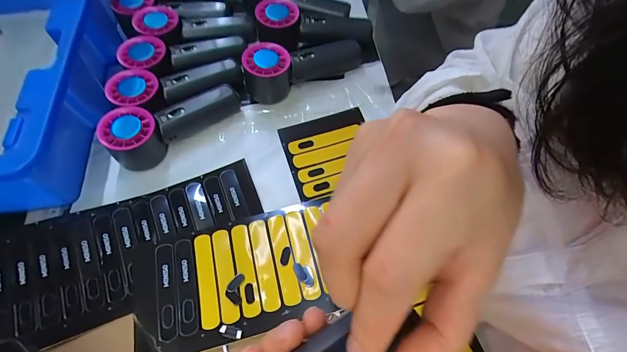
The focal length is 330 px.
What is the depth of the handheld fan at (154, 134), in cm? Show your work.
Opposite edges: (96, 138), (239, 106)
Physical size ≈ 17.5 cm
Size in pixels = sqrt((239 - 96)^2 + (138 - 106)^2) = 147 px
Distance from the camera = focal length * physical size / size in pixels = 330 * 17.5 / 147 = 39.3 cm
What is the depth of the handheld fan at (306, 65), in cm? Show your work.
Opposite edges: (241, 64), (361, 61)
Physical size ≈ 15.5 cm
Size in pixels = sqrt((361 - 241)^2 + (64 - 61)^2) = 120 px
Distance from the camera = focal length * physical size / size in pixels = 330 * 15.5 / 120 = 42.6 cm
